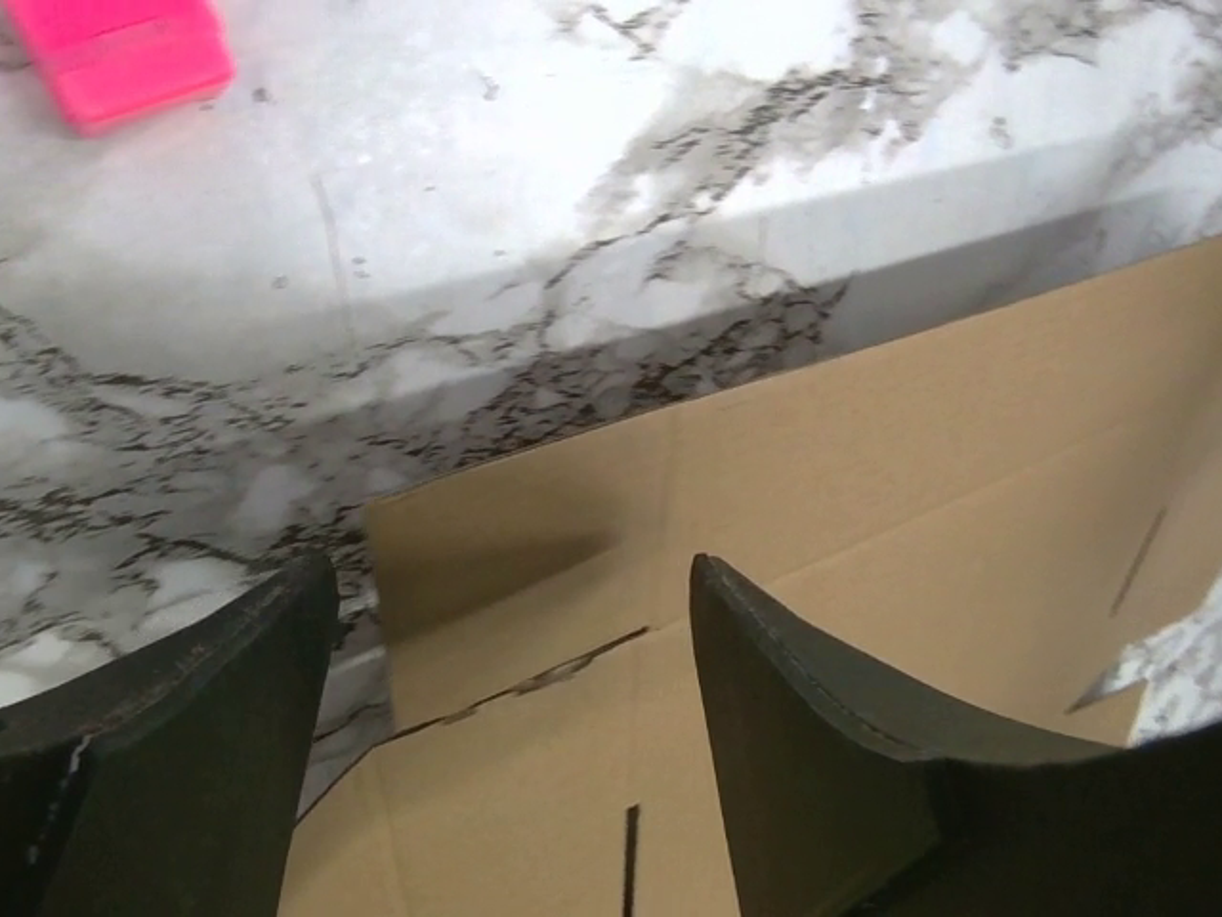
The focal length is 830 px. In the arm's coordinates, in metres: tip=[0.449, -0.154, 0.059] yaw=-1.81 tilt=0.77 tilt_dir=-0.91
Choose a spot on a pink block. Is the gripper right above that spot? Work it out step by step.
Pink block: pixel (128, 56)
Going straight down, the gripper lands at: (480, 551)
Offset right in the image ≈ -0.049 m
Offset up in the image ≈ 0.084 m
Image right, in the arm's axes = (cos(yaw), sin(yaw)) = (cos(-1.81), sin(-1.81)) = (-0.237, -0.972)
Image up, in the arm's axes = (-sin(yaw), cos(yaw)) = (0.972, -0.237)
Move = offset right · image right + offset up · image up = -0.049 · (-0.237, -0.972) + 0.084 · (0.972, -0.237) = (0.093, 0.028) m
Goal = tip + move = (0.449, -0.154) + (0.093, 0.028) = (0.542, -0.126) m
Distance to move = √(0.093² + 0.028²) = 0.097 m
Lined up (within 0.02 m)? 0.097 ≥ 0.02, so no
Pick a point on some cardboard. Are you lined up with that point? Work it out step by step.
Cardboard: pixel (984, 488)
Going straight down, the gripper lands at: (480, 551)
Offset right in the image ≈ 0.154 m
Offset up in the image ≈ -0.011 m, ignoring height (the point only appears above the landing spot because of the viewpoint)
Image right, in the arm's axes = (cos(yaw), sin(yaw)) = (cos(-1.81), sin(-1.81)) = (-0.237, -0.972)
Image up, in the arm's axes = (-sin(yaw), cos(yaw)) = (0.972, -0.237)
Move = offset right · image right + offset up · image up = 0.154 · (-0.237, -0.972) + (-0.011) · (0.972, -0.237) = (-0.047, -0.147) m
Goal = tip + move = (0.449, -0.154) + (-0.047, -0.147) = (0.402, -0.301) m
Distance to move = √((-0.047)² + (-0.147)²) = 0.154 m
Lined up (within 0.02 m)? 0.154 ≥ 0.02, so no
